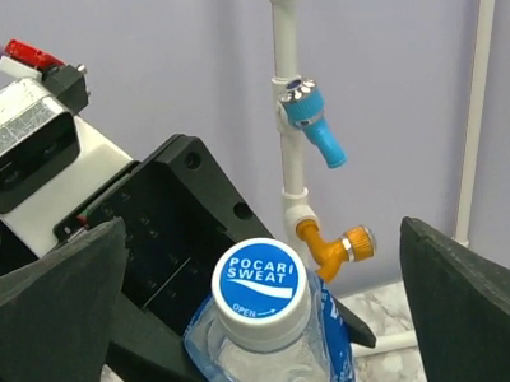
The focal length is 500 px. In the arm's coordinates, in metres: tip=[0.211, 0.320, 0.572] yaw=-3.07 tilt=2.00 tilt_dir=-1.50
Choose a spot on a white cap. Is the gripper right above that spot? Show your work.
White cap: pixel (260, 293)
Where the gripper would land: (262, 271)
Gap right in the image ≈ -0.001 m
Gap up in the image ≈ -0.007 m
Image right, in the arm's axes = (cos(yaw), sin(yaw)) = (cos(-3.07), sin(-3.07)) = (-0.997, -0.072)
Image up, in the arm's axes = (-sin(yaw), cos(yaw)) = (0.072, -0.997)
Move = gap right × image right + gap up × image up = -0.001 × (-0.997, -0.072) + (-0.007) × (0.072, -0.997) = (0.000, 0.007) m
New position = tip + move = (0.211, 0.320) + (0.000, 0.007) = (0.211, 0.327) m
Distance to move = √(0.000² + 0.007²) = 0.007 m
Lined up (within 0.02 m)? 0.007 < 0.02, so yes
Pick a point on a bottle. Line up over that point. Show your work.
Bottle: pixel (267, 338)
Where the gripper would land: (262, 271)
Gap right in the image ≈ 0.001 m
Gap up in the image ≈ -0.010 m
Image right, in the arm's axes = (cos(yaw), sin(yaw)) = (cos(-3.07), sin(-3.07)) = (-0.997, -0.072)
Image up, in the arm's axes = (-sin(yaw), cos(yaw)) = (0.072, -0.997)
Move = gap right × image right + gap up × image up = 0.001 × (-0.997, -0.072) + (-0.010) × (0.072, -0.997) = (-0.002, 0.010) m
New position = tip + move = (0.211, 0.320) + (-0.002, 0.010) = (0.209, 0.330) m
Distance to move = √((-0.002)² + 0.010²) = 0.010 m
Lined up already (within 0.02 m)? 0.010 < 0.02, so yes
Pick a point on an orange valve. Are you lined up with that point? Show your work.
Orange valve: pixel (355, 246)
Where the gripper would land: (262, 271)
Gap right in the image ≈ 0.081 m
Gap up in the image ≈ 0.344 m
Image right, in the arm's axes = (cos(yaw), sin(yaw)) = (cos(-3.07), sin(-3.07)) = (-0.997, -0.072)
Image up, in the arm's axes = (-sin(yaw), cos(yaw)) = (0.072, -0.997)
Move = gap right × image right + gap up × image up = 0.081 × (-0.997, -0.072) + 0.344 × (0.072, -0.997) = (-0.056, -0.349) m
New position = tip + move = (0.211, 0.320) + (-0.056, -0.349) = (0.155, -0.029) m
Distance to move = √((-0.056)² + (-0.349)²) = 0.353 m
Lined up (within 0.02 m)? 0.353 ≥ 0.02, so no
